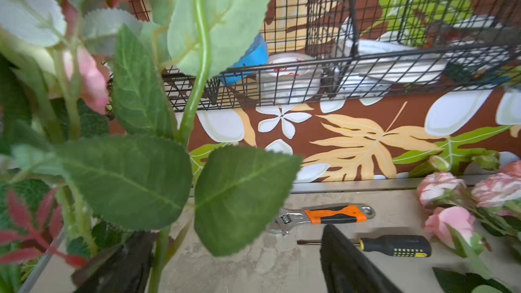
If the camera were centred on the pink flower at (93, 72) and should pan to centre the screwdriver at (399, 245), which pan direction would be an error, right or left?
Left
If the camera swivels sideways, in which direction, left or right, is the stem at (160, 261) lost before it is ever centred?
Right
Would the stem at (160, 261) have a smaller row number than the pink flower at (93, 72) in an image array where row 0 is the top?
No
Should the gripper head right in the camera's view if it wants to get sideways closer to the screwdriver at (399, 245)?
Yes
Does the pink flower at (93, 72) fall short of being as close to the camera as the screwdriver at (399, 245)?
No
